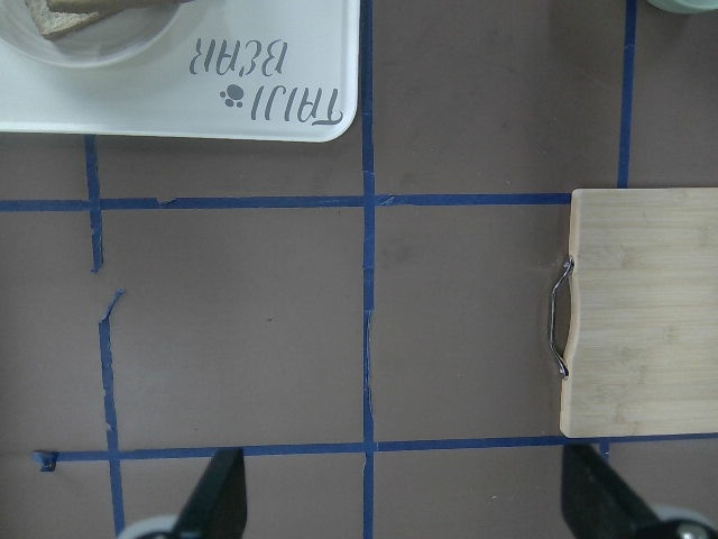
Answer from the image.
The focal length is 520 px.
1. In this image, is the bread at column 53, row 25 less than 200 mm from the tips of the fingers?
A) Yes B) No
B
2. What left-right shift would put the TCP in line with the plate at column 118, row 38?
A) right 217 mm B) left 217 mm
B
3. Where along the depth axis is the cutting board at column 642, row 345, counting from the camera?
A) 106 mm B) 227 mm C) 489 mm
C
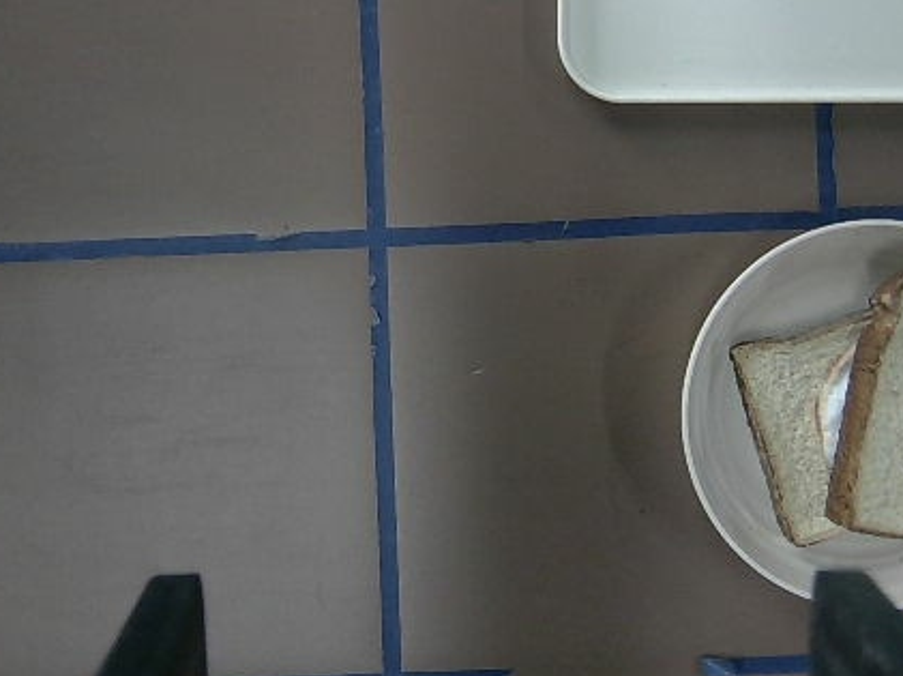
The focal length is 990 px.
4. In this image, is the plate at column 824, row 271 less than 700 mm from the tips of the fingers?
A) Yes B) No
A
